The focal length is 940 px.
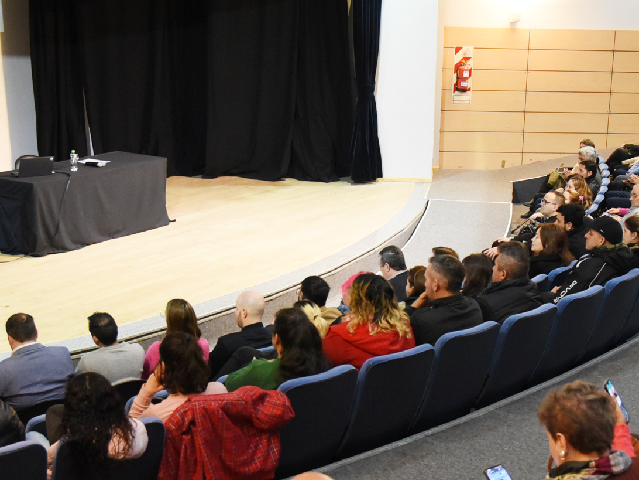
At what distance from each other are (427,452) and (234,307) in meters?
3.58

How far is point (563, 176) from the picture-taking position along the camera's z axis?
29.3 ft

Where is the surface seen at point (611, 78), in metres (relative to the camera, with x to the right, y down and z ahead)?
(4.28, -2.36, 13.62)

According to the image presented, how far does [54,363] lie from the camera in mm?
4434

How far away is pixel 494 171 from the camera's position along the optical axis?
13886 millimetres

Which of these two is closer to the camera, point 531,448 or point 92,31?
point 531,448

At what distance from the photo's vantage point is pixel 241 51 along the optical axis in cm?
1328

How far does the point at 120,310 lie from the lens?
7330mm

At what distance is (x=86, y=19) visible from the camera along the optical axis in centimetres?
1225

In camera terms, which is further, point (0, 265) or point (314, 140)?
point (314, 140)

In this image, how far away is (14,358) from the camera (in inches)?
174

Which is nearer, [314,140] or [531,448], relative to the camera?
[531,448]

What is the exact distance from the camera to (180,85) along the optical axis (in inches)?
525

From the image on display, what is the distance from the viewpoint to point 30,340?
4524mm

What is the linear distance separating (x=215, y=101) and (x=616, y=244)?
8.32 m

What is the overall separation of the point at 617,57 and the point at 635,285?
9142 mm

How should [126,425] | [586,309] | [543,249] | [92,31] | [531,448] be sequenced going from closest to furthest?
[126,425], [531,448], [586,309], [543,249], [92,31]

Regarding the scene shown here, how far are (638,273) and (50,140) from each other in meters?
8.59

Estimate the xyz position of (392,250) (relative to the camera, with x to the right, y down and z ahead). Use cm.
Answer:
(49, 7, 616)

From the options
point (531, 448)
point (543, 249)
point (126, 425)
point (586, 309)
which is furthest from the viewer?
point (543, 249)

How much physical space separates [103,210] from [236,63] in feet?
14.6

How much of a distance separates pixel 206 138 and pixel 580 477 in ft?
37.5

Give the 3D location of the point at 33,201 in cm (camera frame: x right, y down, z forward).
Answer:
(-256, -33, 876)
